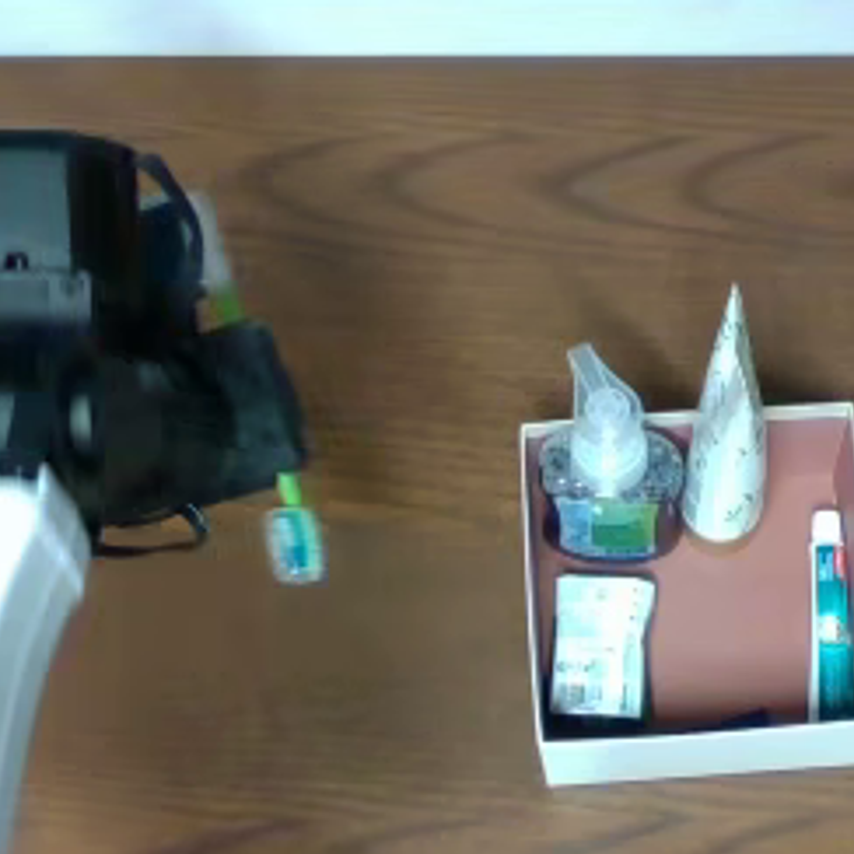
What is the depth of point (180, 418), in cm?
61.4
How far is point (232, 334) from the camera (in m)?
0.66
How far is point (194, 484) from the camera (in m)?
0.66
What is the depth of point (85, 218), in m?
0.56
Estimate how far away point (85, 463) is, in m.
0.51
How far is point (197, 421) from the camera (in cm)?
62.7
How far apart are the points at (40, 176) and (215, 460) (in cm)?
14.4
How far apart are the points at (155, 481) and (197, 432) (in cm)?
2.6
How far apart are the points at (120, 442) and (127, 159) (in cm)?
11.2
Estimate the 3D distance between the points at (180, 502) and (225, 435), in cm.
4.1
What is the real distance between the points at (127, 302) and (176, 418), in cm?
5.3
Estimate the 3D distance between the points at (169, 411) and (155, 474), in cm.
2.5
